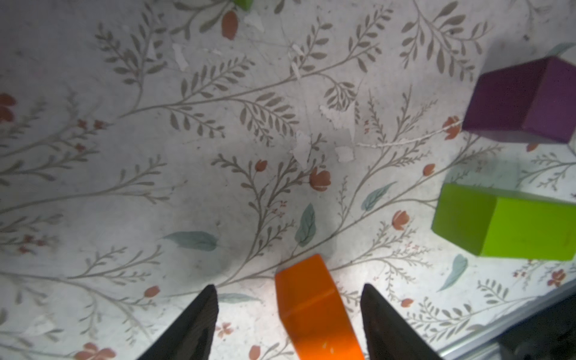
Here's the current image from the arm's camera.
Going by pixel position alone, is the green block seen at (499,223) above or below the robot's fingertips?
Above
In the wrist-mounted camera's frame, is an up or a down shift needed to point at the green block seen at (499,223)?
Up
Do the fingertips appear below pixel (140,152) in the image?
Yes
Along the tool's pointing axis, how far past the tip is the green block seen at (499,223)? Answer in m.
0.015 meters
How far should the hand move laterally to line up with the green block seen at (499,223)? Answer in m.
0.102 meters to the right
